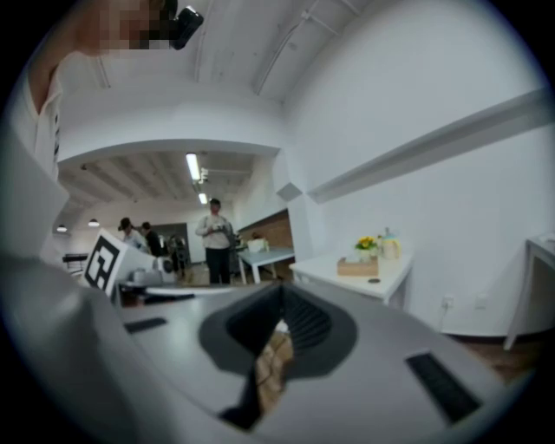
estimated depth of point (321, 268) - 0.90 m.
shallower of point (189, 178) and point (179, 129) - Point (179, 129).
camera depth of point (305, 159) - 1.43 m.
